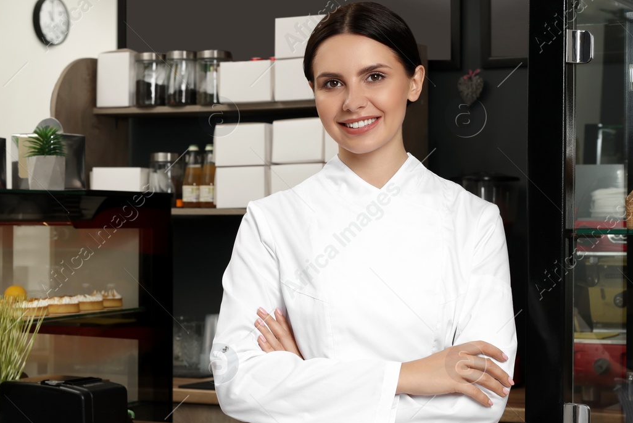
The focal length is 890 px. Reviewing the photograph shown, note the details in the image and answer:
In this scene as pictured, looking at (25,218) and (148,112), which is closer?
(25,218)

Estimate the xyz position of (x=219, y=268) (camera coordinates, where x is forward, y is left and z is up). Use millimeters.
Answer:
(3615, 393, -230)

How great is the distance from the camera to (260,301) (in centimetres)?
133

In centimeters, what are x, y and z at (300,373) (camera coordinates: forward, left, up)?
(123, 2, -22)

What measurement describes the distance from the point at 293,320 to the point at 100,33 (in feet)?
9.82

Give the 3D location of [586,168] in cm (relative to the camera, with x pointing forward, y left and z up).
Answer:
(147, -45, 7)

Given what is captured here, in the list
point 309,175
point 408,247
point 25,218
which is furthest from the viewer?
point 309,175

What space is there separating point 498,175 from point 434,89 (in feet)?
1.59

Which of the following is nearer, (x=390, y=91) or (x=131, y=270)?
(x=390, y=91)

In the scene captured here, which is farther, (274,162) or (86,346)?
(274,162)

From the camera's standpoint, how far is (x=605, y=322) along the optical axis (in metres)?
1.53

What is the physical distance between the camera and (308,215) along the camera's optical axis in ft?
4.45

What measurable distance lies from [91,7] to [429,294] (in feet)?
10.3

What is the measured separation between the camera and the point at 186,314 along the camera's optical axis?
11.9 ft

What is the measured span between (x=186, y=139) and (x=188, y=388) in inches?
42.2

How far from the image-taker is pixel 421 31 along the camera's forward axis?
332cm

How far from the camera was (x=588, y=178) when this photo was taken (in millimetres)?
1469

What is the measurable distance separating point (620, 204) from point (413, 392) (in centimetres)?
54

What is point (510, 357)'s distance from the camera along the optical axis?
50.7 inches

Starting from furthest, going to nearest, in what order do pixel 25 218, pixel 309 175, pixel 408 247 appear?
1. pixel 309 175
2. pixel 25 218
3. pixel 408 247

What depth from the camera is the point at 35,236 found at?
2.43m

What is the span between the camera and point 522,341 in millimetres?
3117

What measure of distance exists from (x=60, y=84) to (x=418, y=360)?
95.8 inches
